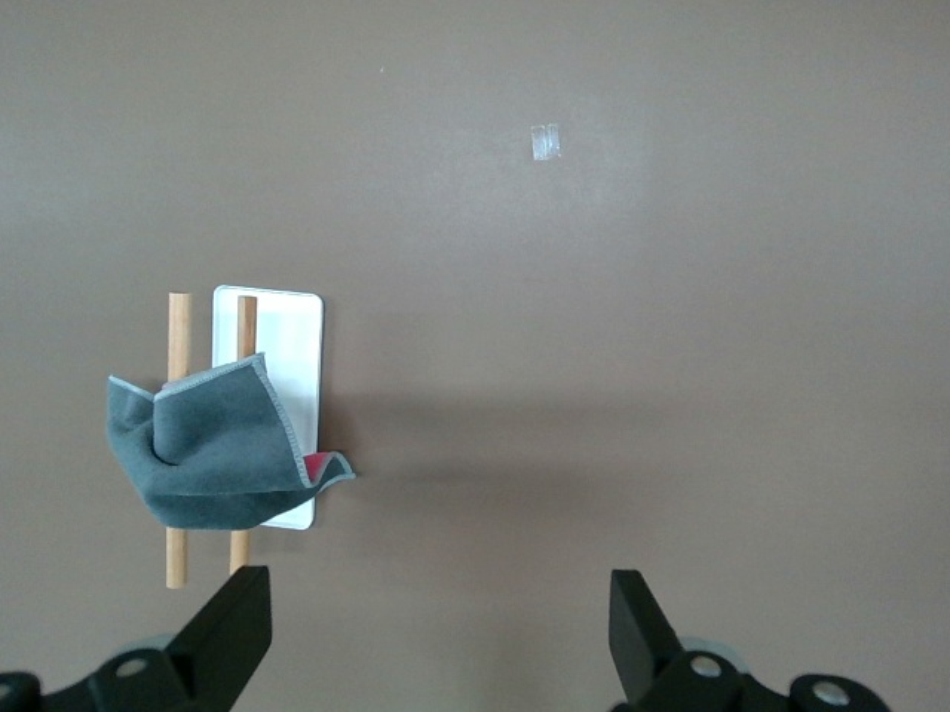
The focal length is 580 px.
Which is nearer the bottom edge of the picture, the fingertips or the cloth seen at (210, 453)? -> The fingertips are nearer the bottom of the picture than the cloth seen at (210, 453).
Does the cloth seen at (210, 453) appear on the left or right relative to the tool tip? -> From what I can see, left.
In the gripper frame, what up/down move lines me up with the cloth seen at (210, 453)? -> Move the gripper 3.3cm down.
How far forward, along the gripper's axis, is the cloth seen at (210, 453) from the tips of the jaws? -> Approximately 27.8cm.
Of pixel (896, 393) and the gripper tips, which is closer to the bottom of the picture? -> The gripper tips are nearer the bottom of the picture than pixel (896, 393).
